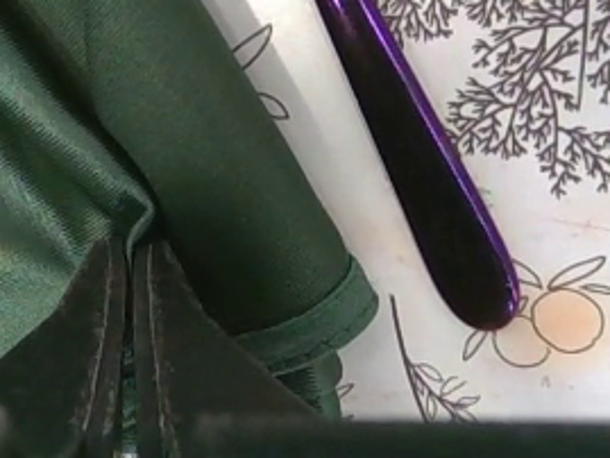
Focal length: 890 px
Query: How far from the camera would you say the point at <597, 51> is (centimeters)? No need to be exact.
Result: 13 centimeters
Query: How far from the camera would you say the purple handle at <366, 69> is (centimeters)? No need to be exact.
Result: 13 centimeters
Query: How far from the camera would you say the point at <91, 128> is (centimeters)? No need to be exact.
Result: 14 centimeters
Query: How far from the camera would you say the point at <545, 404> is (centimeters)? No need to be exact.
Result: 15 centimeters
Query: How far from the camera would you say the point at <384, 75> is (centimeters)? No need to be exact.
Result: 13 centimeters
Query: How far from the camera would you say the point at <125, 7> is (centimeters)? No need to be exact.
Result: 13 centimeters
